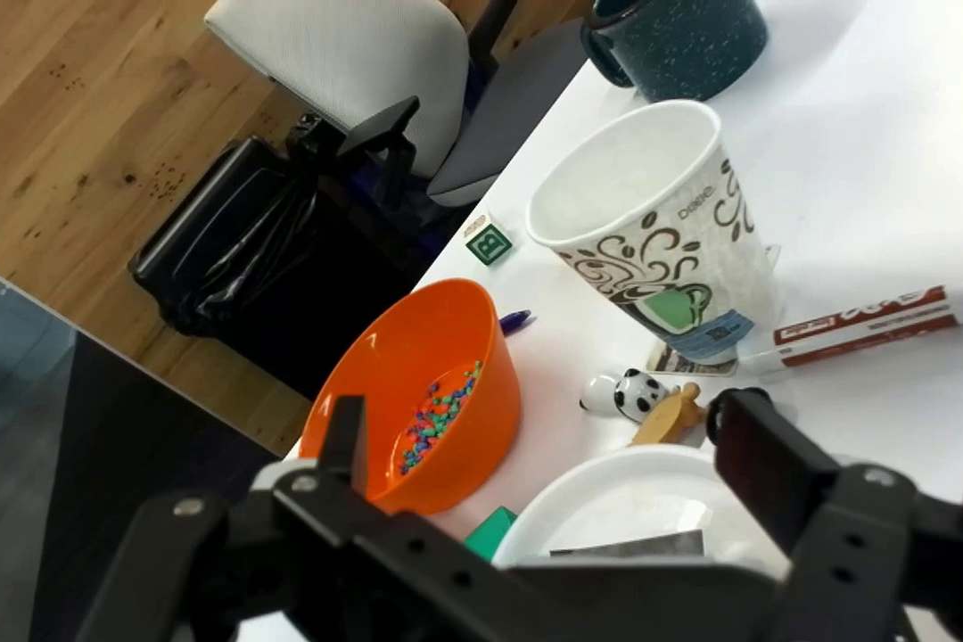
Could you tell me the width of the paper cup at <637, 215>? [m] 0.085 m.
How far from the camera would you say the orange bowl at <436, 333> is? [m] 0.483 m.
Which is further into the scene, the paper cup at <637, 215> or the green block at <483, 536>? The green block.
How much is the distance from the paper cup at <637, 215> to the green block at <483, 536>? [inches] 6.9 in.
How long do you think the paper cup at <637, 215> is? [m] 0.121 m.
